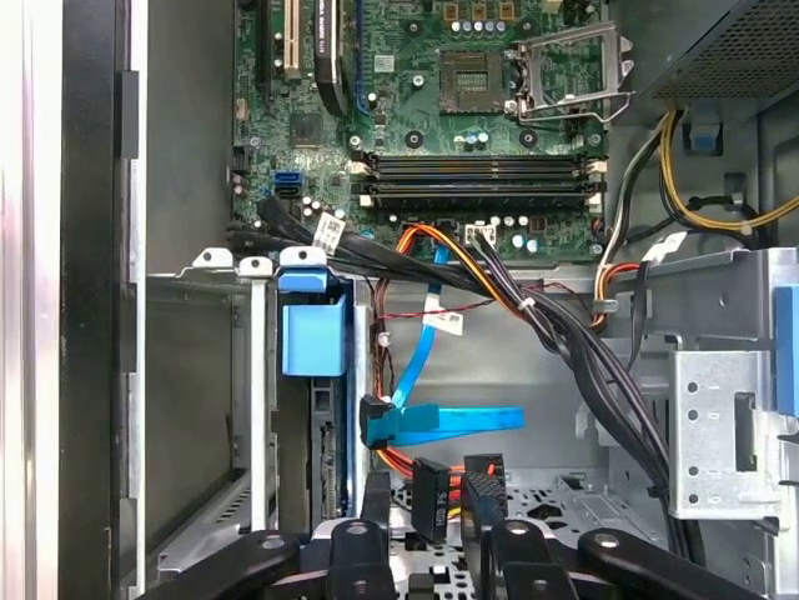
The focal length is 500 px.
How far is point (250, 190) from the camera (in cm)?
32.8
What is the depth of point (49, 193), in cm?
35.1
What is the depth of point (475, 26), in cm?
32.3
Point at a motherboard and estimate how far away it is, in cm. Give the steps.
Location: (387, 115)
Endpoints: (233, 118), (605, 133)
Span in the image = √((605 − 233)² + (133 − 118)²) = 372 px
Real span ≈ 24.6 cm
Depth = focal length × real span / span in the image = 500 × 24.6 / 372 = 33.1 cm
